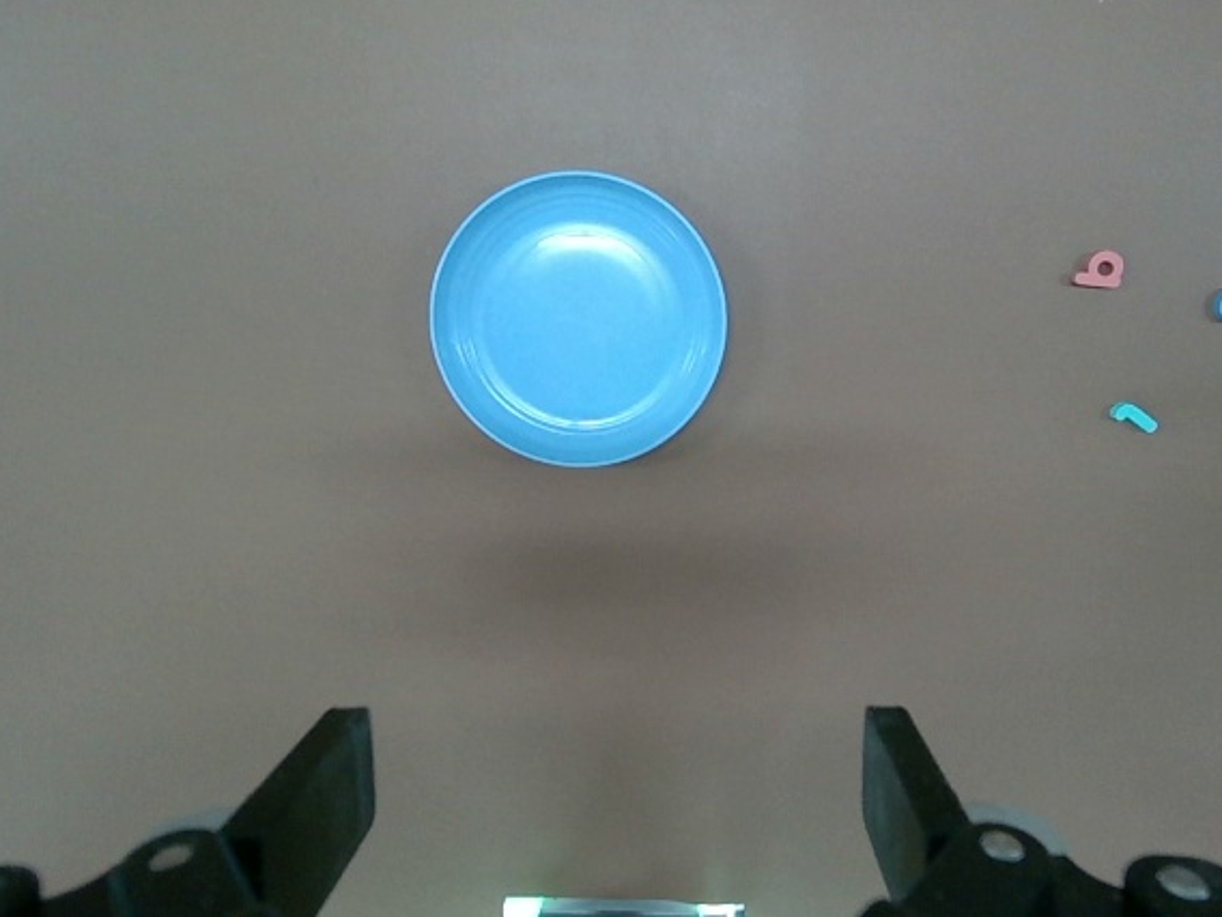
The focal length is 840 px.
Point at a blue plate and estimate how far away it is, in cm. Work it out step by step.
Location: (577, 315)
Edges: (431, 319), (726, 319)
Size in pixels = 726 - 431 = 295 px
Physical size ≈ 19.7 cm
Distance from the camera = focal length × physical size / size in pixels = 840 × 19.7 / 295 = 56.1 cm
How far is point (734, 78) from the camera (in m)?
0.552
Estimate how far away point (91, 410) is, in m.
0.585
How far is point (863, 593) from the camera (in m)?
0.624
